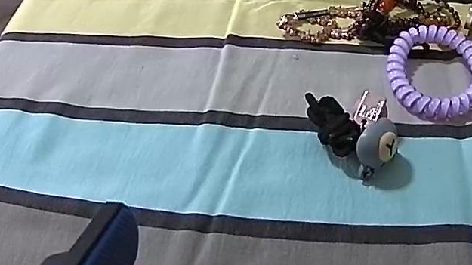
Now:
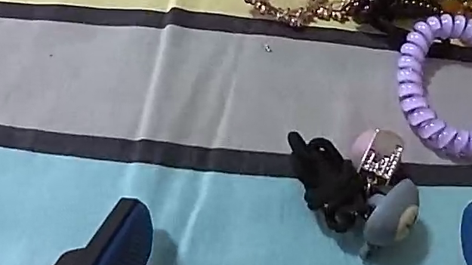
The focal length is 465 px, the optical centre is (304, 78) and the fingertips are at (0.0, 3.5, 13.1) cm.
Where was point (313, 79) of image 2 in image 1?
[328, 74]
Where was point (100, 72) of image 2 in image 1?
[178, 75]
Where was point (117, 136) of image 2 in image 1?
[191, 110]
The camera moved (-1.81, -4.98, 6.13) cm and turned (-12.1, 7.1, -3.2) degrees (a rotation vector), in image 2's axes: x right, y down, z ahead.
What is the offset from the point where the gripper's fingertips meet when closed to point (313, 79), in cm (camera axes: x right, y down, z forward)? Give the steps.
Same point in image 1: (328, 74)
Lens distortion: small
Corrected for the turn = (328, 74) rotated by (12.1, -7.1, 3.2) degrees = (273, -26)
Parallax in y = -26 - 79 = -105 px
Pixels from centre = -26 - 78 = -104 px
Depth = (focal length · move down - pixels from centre · move ahead) / parallax = (465 · (-4.98) - (-104) · 6.13) / (-105) = (-2315.7 - (-637.52)) / (-105) = -1678.18 / (-105) = 16.0 cm
Right of the camera = (x - centre x) · depth / focal length = (313 - 304) · 16.0 / 465 = 0.3 cm
Down from the camera = (y - centre y) · depth / focal length = (79 - 78) · 16.0 / 465 = 0.0 cm
From the fingertips = (right, down, depth) - fingertips = (0.3, 0.0, 16.0) - (0.0, 3.5, 13.1) = (0.3, -3.5, 2.9) cm
Between the fingers? no
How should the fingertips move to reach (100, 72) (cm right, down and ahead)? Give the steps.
Same point in image 1: (178, 75)
Lens distortion: large, but it has little effect on this depth
Corrected for the turn = (178, 75) rotated by (12.1, -7.1, 3.2) degrees = (112, -37)
Parallax in y = -37 - 72 = -109 px
Pixels from centre = -37 - 78 = -115 px
Depth = (focal length · move down - pixels from centre · move ahead) / parallax = (465 · (-4.98) - (-115) · 6.13) / (-109) = (-2315.7 - (-704.95)) / (-109) = -1610.75 / (-109) = 14.8 cm
Right of the camera ≈ -7.0 cm
Down from the camera ≈ -0.2 cm
From the fingertips = (right, down, depth) - fingertips = (-7.0, -0.2, 14.8) - (0.0, 3.5, 13.1) = (-7.0, -3.7, 1.7) cm
Between the fingers? no
